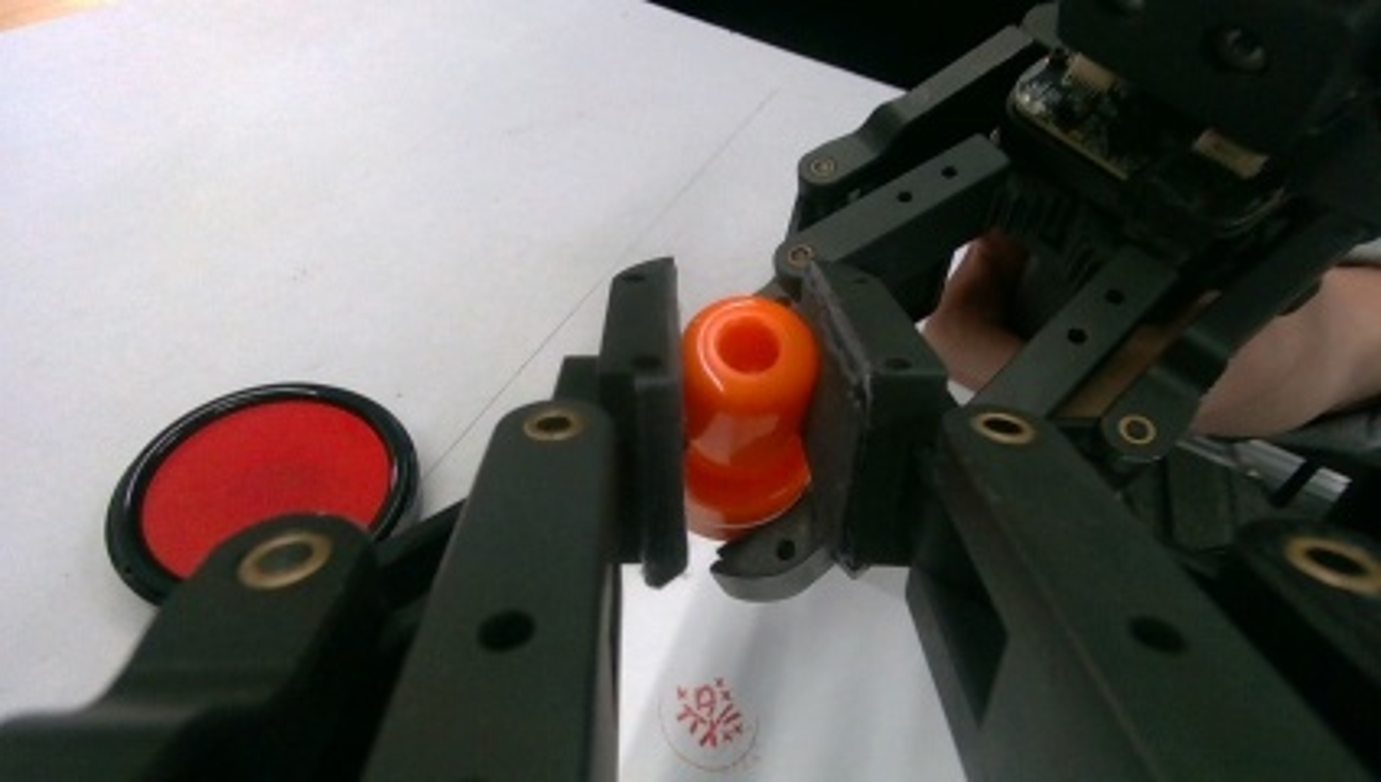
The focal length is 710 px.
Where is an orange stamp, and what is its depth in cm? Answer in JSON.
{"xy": [744, 412], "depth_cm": 9.5}
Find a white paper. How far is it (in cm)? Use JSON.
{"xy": [330, 213], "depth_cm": 26.6}
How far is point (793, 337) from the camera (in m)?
0.099
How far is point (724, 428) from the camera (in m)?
0.096
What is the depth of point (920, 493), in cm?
8.3
